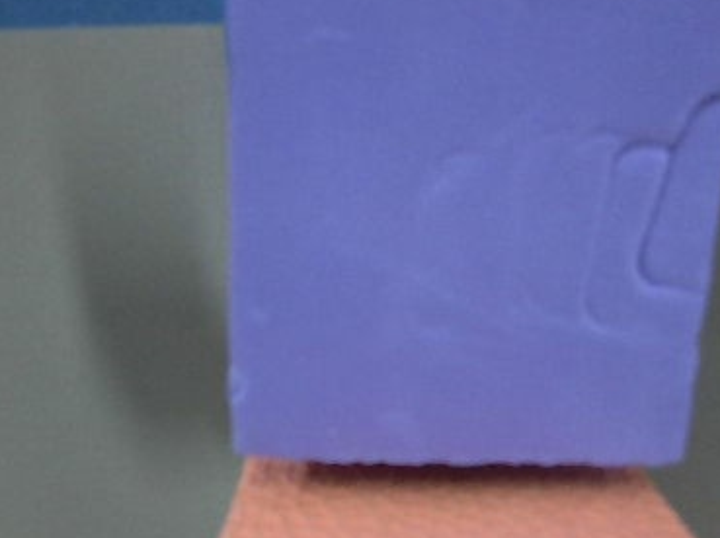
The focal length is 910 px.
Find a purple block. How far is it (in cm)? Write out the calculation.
Location: (480, 137)
Edges: (233, 204), (718, 209)
Apparent size = √((718 - 233)² + (209 - 204)²) = 485 px
Actual size ≈ 5.6 cm
Distance = focal length × actual size / apparent size = 910 × 5.6 / 485 = 10.5 cm
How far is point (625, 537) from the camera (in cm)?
10.9
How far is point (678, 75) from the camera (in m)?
0.102
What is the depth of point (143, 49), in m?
0.160
